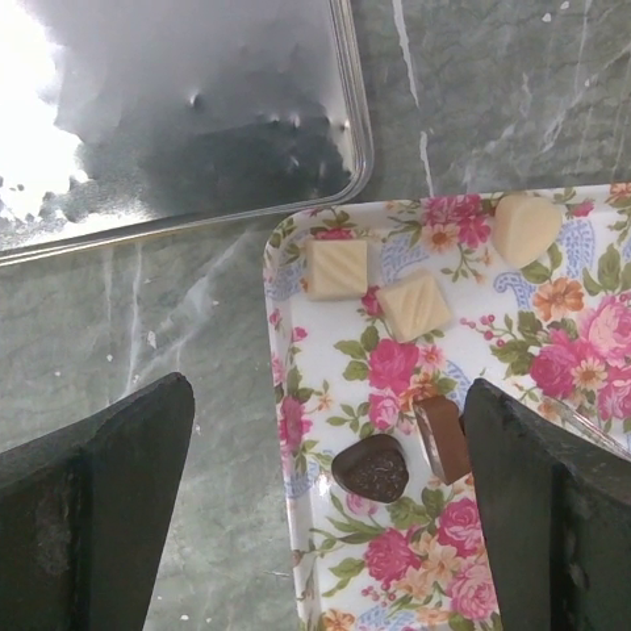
If this photo were flipped left to right, which half would the shiny metal lid appear in, right or left? Answer: right
Starting from the middle of the photo, should the arm slide left or right to avoid the shiny metal lid? Answer: right
